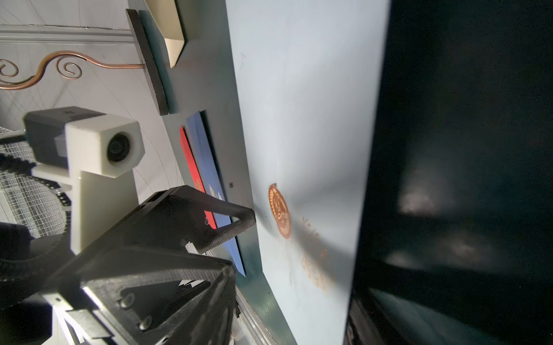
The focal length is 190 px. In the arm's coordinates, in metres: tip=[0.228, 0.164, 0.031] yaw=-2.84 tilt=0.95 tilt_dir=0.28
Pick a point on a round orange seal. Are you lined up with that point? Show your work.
Round orange seal: at (279, 210)
Spot straight below the gripper: (310, 260)
Gap right in the picture ≈ -0.031 m
Gap up in the picture ≈ 0.012 m
Picture right, in the arm's axes = (cos(yaw), sin(yaw)) = (cos(-2.84), sin(-2.84)) = (-0.955, -0.297)
Picture up, in the arm's axes = (-sin(yaw), cos(yaw)) = (0.297, -0.955)
Move = gap right × picture right + gap up × picture up = -0.031 × (-0.955, -0.297) + 0.012 × (0.297, -0.955) = (0.033, -0.002) m
Target = tip + move = (0.228, 0.164) + (0.033, -0.002) = (0.261, 0.162) m
Length of the move = √(0.033² + (-0.002)²) = 0.033 m
Lined up (within 0.02 m)? 0.033 ≥ 0.02, so no
